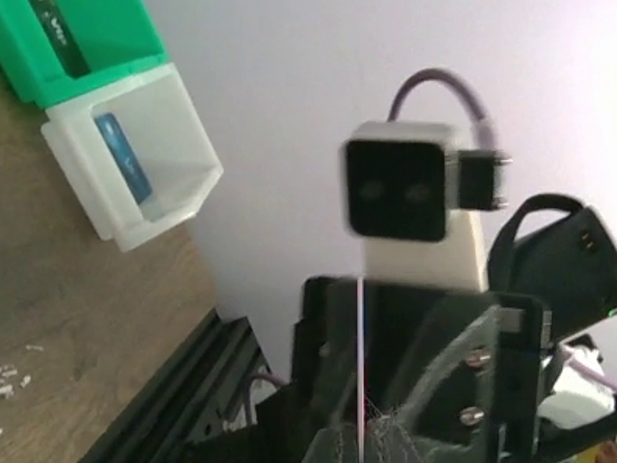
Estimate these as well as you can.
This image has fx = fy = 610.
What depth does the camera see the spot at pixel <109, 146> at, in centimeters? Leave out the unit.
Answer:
59
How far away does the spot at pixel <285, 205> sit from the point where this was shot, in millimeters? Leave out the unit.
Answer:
765
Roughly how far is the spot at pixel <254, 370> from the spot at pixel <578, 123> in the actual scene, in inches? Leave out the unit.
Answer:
19
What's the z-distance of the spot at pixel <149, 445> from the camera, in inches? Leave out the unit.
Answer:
18
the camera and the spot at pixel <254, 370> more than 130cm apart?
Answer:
no
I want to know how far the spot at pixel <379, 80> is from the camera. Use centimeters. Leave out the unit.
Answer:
73
